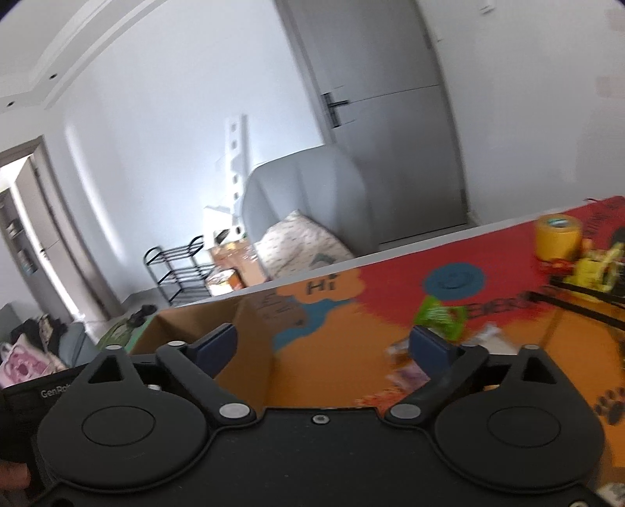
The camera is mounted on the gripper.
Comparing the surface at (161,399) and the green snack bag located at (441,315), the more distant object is the green snack bag located at (441,315).
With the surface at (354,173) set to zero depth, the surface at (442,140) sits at 73.9 cm.
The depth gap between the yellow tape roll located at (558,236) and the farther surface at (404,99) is 127.3 cm.
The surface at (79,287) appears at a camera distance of 228.7 cm.
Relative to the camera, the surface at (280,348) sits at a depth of 38.9 cm.
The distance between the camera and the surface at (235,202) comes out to 187.5 cm.
